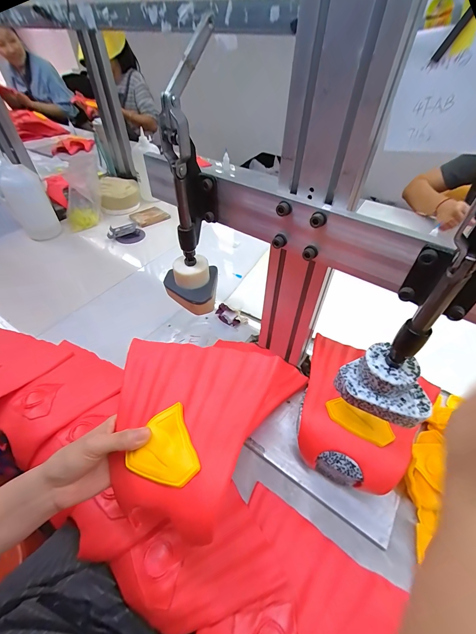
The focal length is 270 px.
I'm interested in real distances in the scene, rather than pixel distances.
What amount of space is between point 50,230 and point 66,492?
0.84 meters

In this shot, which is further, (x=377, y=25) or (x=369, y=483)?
(x=369, y=483)

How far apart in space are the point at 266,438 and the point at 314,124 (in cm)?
40.8

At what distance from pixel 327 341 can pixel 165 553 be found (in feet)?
1.21

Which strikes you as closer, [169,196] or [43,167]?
[169,196]

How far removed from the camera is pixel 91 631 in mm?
313

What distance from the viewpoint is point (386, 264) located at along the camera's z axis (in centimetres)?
26.3

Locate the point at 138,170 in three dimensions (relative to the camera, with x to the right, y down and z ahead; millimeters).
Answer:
(-331, -488, 911)

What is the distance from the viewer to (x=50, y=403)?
43.0cm

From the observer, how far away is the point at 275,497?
0.38 metres

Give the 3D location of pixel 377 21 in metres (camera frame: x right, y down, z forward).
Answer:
(0.095, -0.201, 0.187)

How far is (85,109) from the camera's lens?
1.53m

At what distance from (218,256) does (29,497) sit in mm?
686

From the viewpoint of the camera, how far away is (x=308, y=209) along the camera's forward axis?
0.29 metres

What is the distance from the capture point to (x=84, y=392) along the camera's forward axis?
1.513 feet

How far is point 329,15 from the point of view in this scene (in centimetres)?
19.8

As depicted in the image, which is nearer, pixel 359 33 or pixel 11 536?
pixel 359 33

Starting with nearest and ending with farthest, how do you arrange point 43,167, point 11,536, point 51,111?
point 11,536 → point 43,167 → point 51,111

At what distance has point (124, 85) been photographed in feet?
5.31

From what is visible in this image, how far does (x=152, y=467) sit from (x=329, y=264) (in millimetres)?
281

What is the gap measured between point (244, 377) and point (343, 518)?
252mm

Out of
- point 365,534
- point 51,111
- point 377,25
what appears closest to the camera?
point 377,25

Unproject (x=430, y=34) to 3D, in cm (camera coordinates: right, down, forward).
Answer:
(17.2, -25.2, 24.5)
